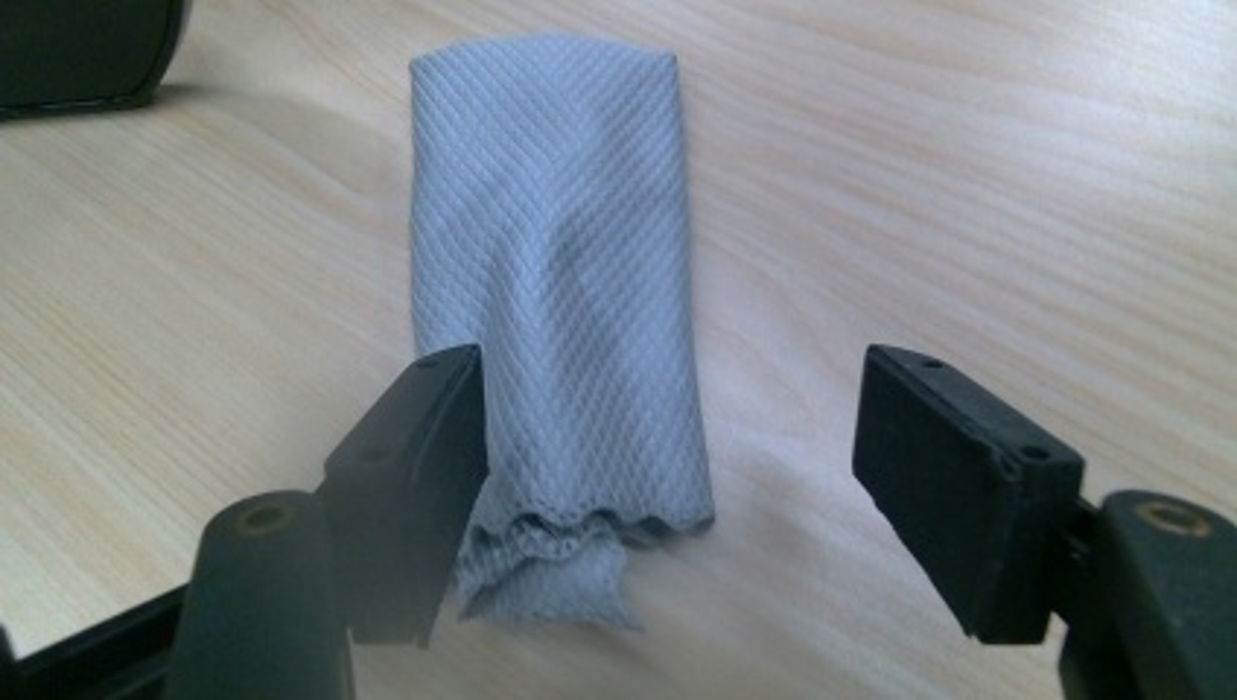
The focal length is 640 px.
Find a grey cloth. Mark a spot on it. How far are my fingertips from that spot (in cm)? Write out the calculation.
Where the fingertips would meet: at (667, 386), depth ≈ 11.2 cm
Grey cloth: at (547, 126), depth ≈ 15.3 cm
Ahead = object depth − fingertip depth = 15.3 − 11.2 = 4.1 cm
Right of the fingertips ≈ -2.6 cm
Down from the fingertips ≈ -6.0 cm
Distance = √(ahead² + right² + down²) = √(4.1² + (-2.6)² + (-6.0)²) = 7.7 cm
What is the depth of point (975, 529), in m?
0.073
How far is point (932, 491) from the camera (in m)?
0.081
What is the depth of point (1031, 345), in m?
0.149
